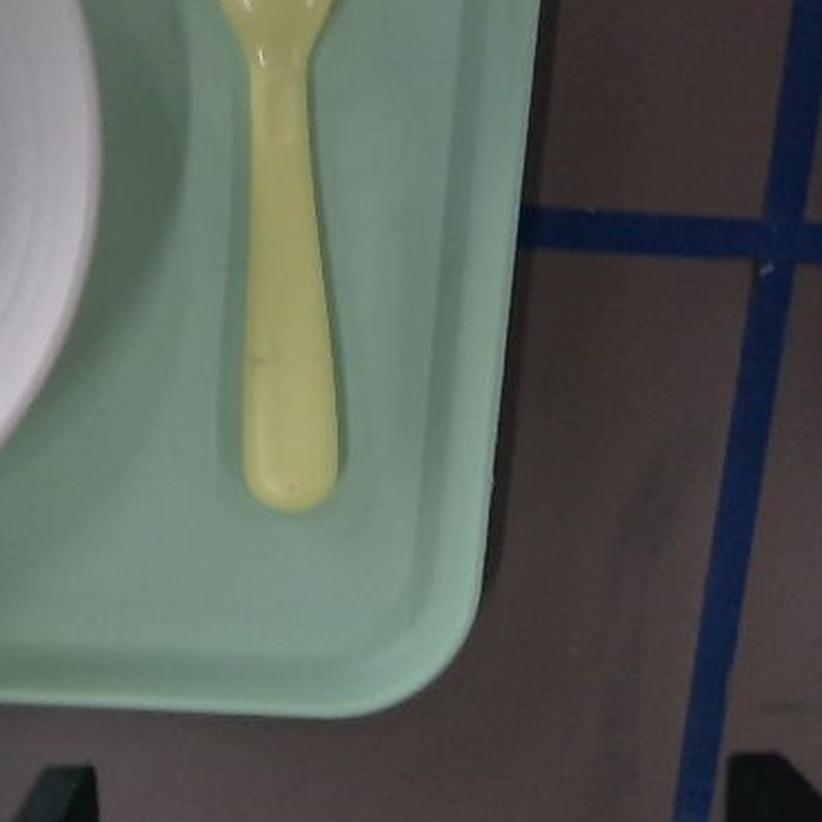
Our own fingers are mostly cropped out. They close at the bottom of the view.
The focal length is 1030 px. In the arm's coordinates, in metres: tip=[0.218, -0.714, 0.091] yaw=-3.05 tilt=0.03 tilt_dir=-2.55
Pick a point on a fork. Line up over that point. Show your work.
Fork: at (285, 212)
Spot straight below the gripper: (371, 622)
Gap right in the image ≈ -0.017 m
Gap up in the image ≈ 0.097 m
Image right, in the arm's axes = (cos(yaw), sin(yaw)) = (cos(-3.05), sin(-3.05)) = (-0.996, -0.091)
Image up, in the arm's axes = (-sin(yaw), cos(yaw)) = (0.091, -0.996)
Move = gap right * image right + gap up * image up = -0.017 * (-0.996, -0.091) + 0.097 * (0.091, -0.996) = (0.026, -0.095) m
Goal = tip + move = (0.218, -0.714) + (0.026, -0.095) = (0.244, -0.809) m
Length of the move = sqrt(0.026^2 + (-0.095)^2) = 0.098 m
Lined up before moving (within 0.02 m)? 0.098 >= 0.02, so no
